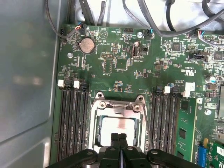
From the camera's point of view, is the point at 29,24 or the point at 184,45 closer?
the point at 29,24

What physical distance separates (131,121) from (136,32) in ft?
0.397

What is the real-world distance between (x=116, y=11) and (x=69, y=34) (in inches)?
3.25

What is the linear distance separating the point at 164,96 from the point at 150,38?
8.1 centimetres

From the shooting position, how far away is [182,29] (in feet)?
0.668

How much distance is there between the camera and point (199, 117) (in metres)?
0.188

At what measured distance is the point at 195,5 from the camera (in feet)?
0.672

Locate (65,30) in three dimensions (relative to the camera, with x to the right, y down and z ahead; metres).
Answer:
(-0.064, -0.078, 0.194)

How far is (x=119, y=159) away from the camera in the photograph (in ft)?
0.349

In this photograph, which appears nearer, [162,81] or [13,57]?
[13,57]

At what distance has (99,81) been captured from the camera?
0.193 meters

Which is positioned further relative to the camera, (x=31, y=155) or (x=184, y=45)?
(x=184, y=45)

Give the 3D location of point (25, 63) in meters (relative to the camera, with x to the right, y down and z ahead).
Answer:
(-0.081, -0.021, 0.131)

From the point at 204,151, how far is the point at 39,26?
0.813ft

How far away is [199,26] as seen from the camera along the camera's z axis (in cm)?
17.8

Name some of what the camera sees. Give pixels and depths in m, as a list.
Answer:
- round silver battery (87, 45): 0.188 m

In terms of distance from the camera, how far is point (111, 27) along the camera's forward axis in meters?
0.194

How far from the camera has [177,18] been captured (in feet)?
0.669
